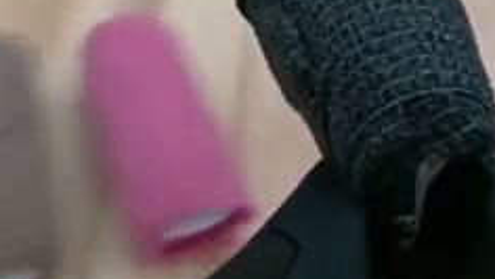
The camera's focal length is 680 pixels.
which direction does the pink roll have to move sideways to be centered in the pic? right
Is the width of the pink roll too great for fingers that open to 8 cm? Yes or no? No
